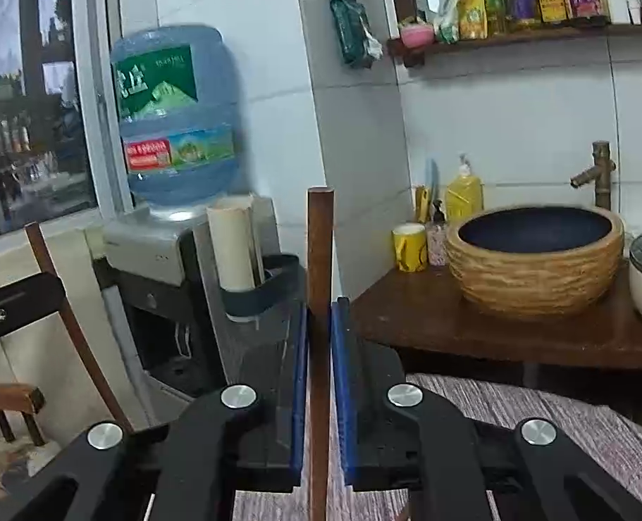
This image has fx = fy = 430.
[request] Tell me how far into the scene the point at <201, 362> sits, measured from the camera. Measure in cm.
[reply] It's roughly 90.8 cm from the lens.
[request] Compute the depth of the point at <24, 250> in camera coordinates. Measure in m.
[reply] That's 0.823 m.
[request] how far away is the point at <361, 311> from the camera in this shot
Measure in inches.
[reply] About 36.8 in.
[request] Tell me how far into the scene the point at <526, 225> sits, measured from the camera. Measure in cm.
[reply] Around 94.0 cm.
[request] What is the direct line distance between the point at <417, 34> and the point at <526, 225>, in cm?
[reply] My estimate is 53.7 cm.
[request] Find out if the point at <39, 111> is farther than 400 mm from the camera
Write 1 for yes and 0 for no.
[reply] 1
